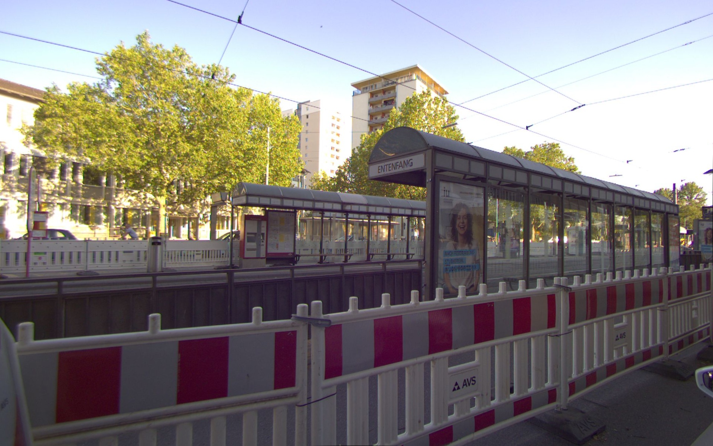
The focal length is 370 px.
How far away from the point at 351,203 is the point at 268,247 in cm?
375

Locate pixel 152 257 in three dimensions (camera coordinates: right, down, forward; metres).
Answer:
(-6.64, 0.99, 11.77)

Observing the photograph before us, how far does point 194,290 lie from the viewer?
896cm

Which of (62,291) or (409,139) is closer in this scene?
(409,139)

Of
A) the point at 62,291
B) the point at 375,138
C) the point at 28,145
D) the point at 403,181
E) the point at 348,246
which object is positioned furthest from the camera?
the point at 28,145

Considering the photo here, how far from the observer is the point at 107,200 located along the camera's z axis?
34511 mm

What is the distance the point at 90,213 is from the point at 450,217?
4032cm

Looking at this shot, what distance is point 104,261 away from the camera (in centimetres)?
1171

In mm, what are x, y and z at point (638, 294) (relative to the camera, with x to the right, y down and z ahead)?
(2910, 692, 3806)

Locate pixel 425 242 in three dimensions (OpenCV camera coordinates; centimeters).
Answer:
(102, 25, 560)

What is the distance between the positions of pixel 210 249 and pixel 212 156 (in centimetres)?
2359

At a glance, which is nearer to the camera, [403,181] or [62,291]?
[403,181]

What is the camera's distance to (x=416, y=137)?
5867mm

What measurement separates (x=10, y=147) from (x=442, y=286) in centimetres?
3901

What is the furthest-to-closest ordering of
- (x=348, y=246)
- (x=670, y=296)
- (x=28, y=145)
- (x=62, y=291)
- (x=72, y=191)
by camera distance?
(x=72, y=191) → (x=28, y=145) → (x=348, y=246) → (x=62, y=291) → (x=670, y=296)

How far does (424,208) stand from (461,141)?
1.71m

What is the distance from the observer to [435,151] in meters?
5.70

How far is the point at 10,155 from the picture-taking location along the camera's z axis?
30.0m

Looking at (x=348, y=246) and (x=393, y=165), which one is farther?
(x=348, y=246)

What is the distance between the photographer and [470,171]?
615 cm

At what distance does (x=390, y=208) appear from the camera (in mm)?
16507

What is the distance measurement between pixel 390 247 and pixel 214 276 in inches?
386

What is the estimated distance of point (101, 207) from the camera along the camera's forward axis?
36.0 m
